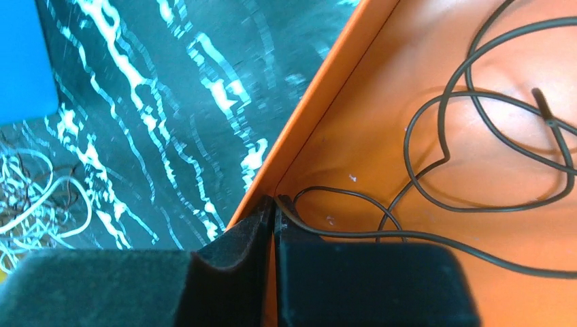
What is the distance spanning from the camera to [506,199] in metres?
0.114

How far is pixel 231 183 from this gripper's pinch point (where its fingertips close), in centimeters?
4.4

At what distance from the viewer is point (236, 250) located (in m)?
0.078

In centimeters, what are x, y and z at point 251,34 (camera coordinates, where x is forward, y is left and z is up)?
(13.9, 1.8, 6.2)

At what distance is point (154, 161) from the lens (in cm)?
20.8

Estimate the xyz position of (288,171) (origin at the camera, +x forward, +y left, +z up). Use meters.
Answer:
(0.153, 0.000, -0.002)

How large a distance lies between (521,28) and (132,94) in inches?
7.96

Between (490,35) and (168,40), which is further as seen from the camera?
(168,40)

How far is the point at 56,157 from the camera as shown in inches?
10.69

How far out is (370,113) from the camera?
12.4 cm

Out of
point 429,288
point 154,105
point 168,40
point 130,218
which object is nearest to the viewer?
point 429,288

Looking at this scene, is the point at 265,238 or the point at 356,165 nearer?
the point at 265,238

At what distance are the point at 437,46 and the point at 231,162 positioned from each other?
11.9cm

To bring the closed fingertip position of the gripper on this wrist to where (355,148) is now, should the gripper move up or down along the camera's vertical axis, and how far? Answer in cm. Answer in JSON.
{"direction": "up", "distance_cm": 2.6}

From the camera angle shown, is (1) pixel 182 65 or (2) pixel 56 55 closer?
(1) pixel 182 65

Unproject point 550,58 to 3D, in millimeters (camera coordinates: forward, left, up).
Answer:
(94, -84, 34)

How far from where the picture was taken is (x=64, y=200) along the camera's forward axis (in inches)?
11.78

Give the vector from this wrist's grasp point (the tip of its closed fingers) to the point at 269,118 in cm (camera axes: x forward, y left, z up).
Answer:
(0.3, 0.2, 4.2)

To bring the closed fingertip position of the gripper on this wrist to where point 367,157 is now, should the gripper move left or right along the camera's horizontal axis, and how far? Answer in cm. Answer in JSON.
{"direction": "right", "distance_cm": 4.3}

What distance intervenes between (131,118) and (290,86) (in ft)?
0.411

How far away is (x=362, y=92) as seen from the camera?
0.123 m

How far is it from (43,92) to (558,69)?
0.301 meters

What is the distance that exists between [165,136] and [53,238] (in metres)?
0.282

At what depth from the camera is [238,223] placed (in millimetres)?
102

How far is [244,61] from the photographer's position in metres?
0.146

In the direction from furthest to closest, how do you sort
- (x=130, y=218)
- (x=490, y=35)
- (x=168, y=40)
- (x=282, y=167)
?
(x=130, y=218)
(x=168, y=40)
(x=282, y=167)
(x=490, y=35)

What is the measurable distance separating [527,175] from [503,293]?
0.057 meters
